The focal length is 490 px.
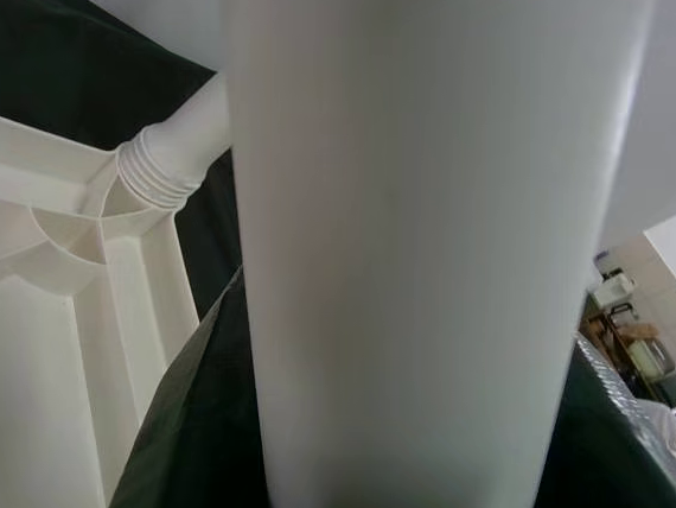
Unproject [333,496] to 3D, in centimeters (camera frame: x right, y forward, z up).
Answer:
(-0.1, 5.9, -3.0)

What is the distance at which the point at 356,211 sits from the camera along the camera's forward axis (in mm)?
50

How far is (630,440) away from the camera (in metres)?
0.06

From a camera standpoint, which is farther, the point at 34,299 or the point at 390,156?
the point at 34,299

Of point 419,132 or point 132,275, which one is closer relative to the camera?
point 419,132

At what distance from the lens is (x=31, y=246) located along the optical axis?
11.95 inches

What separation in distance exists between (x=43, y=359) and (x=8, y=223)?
0.295 ft

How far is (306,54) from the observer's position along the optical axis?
4.7 centimetres

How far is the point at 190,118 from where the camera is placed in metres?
0.31

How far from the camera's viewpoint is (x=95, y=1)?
50.7cm

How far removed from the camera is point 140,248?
36.3 centimetres

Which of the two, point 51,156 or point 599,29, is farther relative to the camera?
point 51,156

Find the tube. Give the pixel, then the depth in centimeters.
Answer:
(419, 246), 5.0 centimeters

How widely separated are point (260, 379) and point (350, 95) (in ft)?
0.12

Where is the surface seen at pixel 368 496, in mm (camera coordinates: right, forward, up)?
(4, 59, -30)

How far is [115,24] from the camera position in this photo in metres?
0.54

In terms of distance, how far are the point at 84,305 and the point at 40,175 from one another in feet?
0.32

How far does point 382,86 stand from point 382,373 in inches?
1.25
